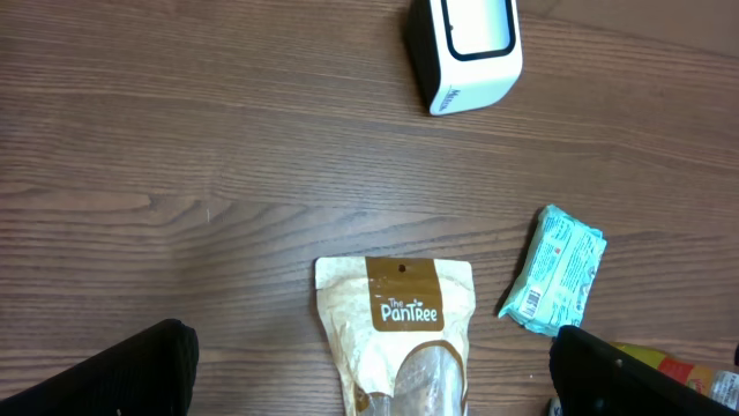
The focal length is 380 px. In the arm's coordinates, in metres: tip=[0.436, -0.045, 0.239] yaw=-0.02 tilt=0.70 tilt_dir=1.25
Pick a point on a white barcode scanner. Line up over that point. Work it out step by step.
White barcode scanner: pixel (463, 38)
Spot straight below the gripper: (300, 303)
Offset right in the image ≈ 0.124 m
Offset up in the image ≈ 0.230 m
Image right, in the arm's axes = (cos(yaw), sin(yaw)) = (cos(-0.02), sin(-0.02)) = (1.000, -0.020)
Image up, in the arm's axes = (-sin(yaw), cos(yaw)) = (0.020, 1.000)
Move = offset right × image right + offset up × image up = 0.124 × (1.000, -0.020) + 0.230 × (0.020, 1.000) = (0.129, 0.228) m
New position = tip + move = (0.436, -0.045) + (0.129, 0.228) = (0.565, 0.183) m
Length of the move = √(0.129² + 0.228²) = 0.262 m
Lined up before the move (within 0.02 m)? 0.262 ≥ 0.02, so no
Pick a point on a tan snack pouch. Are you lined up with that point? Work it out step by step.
Tan snack pouch: pixel (396, 302)
Spot straight below the gripper: (300, 303)
Offset right in the image ≈ 0.077 m
Offset up in the image ≈ 0.003 m
Image right, in the arm's axes = (cos(yaw), sin(yaw)) = (cos(-0.02), sin(-0.02)) = (1.000, -0.020)
Image up, in the arm's axes = (-sin(yaw), cos(yaw)) = (0.020, 1.000)
Move = offset right × image right + offset up × image up = 0.077 × (1.000, -0.020) + 0.003 × (0.020, 1.000) = (0.077, 0.001) m
New position = tip + move = (0.436, -0.045) + (0.077, 0.001) = (0.513, -0.044) m
Length of the move = √(0.077² + 0.001²) = 0.077 m
Lined up (within 0.02 m)? 0.077 ≥ 0.02, so no
